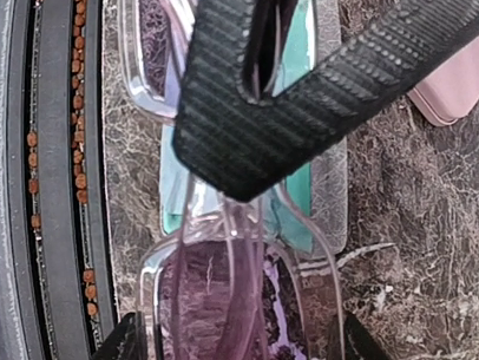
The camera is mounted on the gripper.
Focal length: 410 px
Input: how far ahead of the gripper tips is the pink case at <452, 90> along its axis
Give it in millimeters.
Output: approx. 169 millimeters
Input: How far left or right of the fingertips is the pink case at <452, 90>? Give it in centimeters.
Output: right: 14.2 centimeters
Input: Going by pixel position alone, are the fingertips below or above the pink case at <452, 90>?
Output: below
